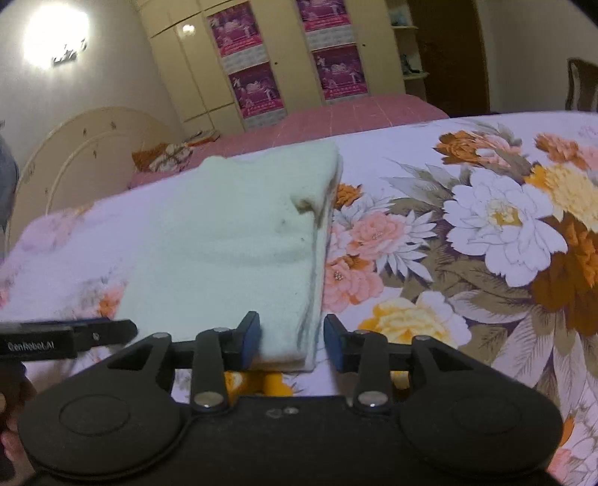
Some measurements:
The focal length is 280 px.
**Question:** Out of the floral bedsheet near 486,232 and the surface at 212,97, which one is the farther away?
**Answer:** Farther: the surface at 212,97

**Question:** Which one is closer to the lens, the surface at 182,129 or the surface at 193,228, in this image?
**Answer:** The surface at 193,228 sits closer.

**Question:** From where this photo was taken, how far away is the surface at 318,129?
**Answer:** The surface at 318,129 sits about 128cm away.

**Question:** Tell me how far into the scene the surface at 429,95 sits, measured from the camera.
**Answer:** Roughly 228cm from the viewpoint.

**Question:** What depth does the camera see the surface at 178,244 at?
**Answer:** Approximately 22cm.

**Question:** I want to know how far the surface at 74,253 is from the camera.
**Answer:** Roughly 35cm from the viewpoint.

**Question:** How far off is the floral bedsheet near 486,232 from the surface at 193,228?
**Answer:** Roughly 24cm in a straight line.

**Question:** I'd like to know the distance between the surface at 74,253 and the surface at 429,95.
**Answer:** Looks like 308cm.

